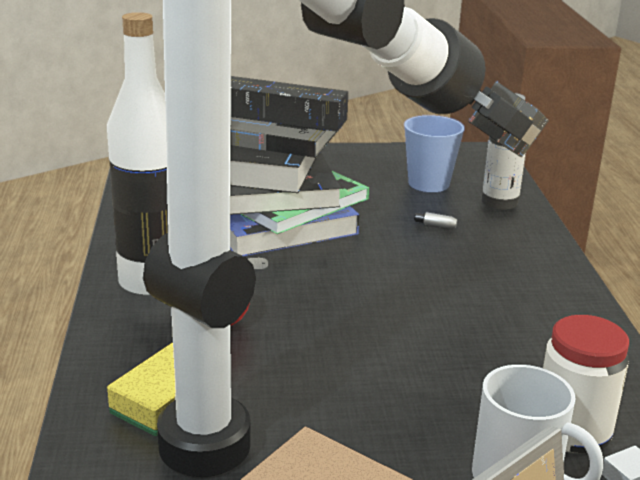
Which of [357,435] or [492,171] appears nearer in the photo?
[357,435]

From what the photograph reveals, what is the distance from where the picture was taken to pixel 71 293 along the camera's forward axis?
2.539 meters

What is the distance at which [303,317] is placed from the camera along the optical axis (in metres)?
1.039

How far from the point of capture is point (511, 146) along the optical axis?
1.050 metres

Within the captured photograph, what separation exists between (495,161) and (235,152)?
1.139ft

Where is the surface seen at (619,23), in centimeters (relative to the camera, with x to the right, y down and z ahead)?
(151.9, -109.8, 489.8)

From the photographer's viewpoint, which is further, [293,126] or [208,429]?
[293,126]

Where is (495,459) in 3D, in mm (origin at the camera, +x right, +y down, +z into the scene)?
(143, 179, 787)

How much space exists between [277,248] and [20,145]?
2.187 meters

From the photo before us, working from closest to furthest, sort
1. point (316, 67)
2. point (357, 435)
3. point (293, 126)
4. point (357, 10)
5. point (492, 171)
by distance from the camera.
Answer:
point (357, 10), point (357, 435), point (293, 126), point (492, 171), point (316, 67)

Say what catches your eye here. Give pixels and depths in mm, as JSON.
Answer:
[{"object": "plug", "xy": [436, 220], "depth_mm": 1232}, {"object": "mug", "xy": [527, 400], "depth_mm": 832}]

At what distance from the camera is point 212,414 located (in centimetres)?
80.1

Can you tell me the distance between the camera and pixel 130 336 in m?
0.997

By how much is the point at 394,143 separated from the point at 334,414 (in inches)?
26.83

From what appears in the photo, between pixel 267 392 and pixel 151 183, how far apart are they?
0.257 meters

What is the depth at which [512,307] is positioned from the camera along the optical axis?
1071 mm

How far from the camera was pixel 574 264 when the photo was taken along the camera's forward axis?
1163 millimetres

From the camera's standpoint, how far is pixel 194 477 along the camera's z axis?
0.812 m
